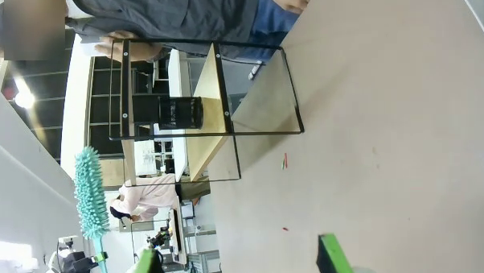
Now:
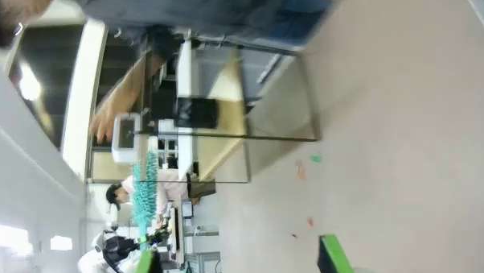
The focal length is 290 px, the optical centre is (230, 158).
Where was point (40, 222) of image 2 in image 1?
[43, 234]
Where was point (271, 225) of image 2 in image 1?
[264, 220]
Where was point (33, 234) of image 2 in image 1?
[36, 248]
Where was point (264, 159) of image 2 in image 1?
[252, 154]
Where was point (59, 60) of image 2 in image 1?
[49, 71]
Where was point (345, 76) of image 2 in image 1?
[323, 65]
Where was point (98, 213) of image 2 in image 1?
hidden
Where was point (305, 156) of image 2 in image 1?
[291, 149]
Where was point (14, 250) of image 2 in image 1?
[19, 262]
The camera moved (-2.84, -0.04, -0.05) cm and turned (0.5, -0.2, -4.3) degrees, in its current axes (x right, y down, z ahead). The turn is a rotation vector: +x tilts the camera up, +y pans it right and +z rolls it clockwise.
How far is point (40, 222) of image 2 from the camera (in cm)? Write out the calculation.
Same point in image 1: (43, 234)
Lens distortion: too large to triangulate
Estimated depth ~ 301.6 cm
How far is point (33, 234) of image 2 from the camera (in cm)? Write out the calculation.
Same point in image 1: (36, 248)
Lens distortion: too large to triangulate
Estimated depth ~ 275.4 cm
